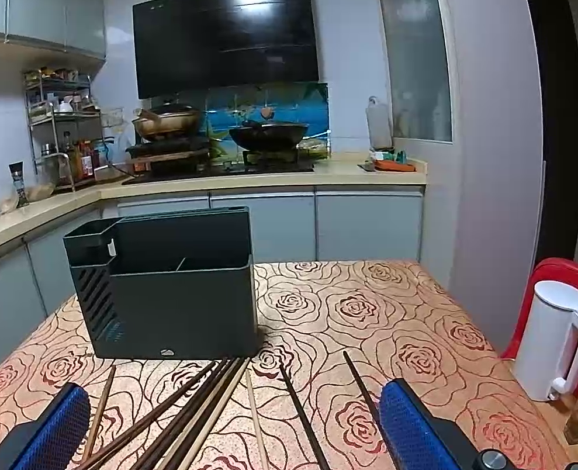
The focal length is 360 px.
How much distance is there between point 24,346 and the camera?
402mm

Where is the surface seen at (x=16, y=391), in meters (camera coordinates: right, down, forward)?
(-0.322, 0.180, 0.307)

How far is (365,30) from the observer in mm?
1538

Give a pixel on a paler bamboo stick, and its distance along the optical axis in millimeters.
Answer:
(263,452), 257 millimeters

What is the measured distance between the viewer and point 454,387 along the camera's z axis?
0.332 m

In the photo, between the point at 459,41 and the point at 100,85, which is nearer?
the point at 459,41

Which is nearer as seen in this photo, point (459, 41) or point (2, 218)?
point (459, 41)

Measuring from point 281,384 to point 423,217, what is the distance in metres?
1.010

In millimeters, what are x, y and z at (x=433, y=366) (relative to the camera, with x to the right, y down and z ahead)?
(169, 142, 368)

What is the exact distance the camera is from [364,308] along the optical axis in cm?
50.8

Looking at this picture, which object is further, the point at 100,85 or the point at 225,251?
the point at 100,85

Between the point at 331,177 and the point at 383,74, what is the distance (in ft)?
2.589

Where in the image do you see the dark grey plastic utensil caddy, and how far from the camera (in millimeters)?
[174, 294], 368 millimeters

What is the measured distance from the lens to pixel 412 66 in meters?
1.219

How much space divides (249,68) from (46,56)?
0.922 metres

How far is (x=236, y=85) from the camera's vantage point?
1.534 metres

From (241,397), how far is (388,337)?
20.4 centimetres

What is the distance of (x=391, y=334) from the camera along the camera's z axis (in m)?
0.438

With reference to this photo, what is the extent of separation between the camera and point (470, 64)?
81.9 cm

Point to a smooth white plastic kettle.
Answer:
[557, 338]
